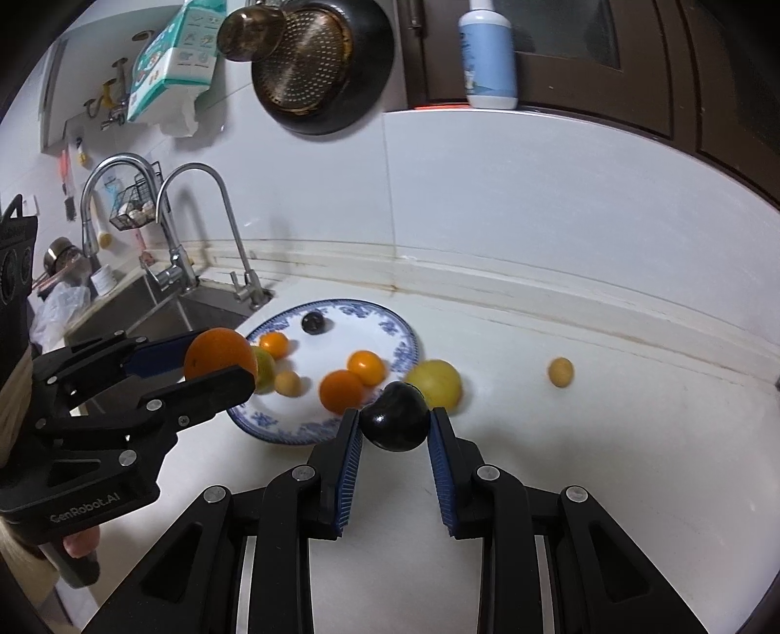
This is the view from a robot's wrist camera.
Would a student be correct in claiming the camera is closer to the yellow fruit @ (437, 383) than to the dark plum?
No

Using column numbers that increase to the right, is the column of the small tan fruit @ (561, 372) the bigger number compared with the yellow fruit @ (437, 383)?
Yes

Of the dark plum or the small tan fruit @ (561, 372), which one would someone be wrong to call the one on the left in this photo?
The small tan fruit

